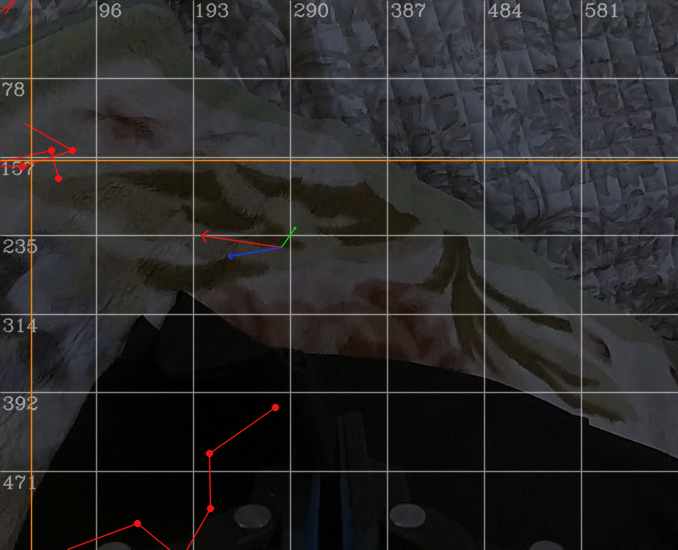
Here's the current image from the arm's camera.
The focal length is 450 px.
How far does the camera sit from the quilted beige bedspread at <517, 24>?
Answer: 41.4 centimetres.
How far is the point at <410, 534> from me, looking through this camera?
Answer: 7.0 centimetres.
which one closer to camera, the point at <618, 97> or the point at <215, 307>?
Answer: The point at <215, 307>.
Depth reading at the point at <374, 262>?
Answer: 34.4 centimetres.
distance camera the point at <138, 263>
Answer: 20.0 centimetres.
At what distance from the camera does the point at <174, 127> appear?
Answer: 29.7 centimetres.
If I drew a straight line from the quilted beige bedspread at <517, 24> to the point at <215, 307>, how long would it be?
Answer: 43.8 centimetres.
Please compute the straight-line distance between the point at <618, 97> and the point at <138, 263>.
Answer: 52.7 centimetres.
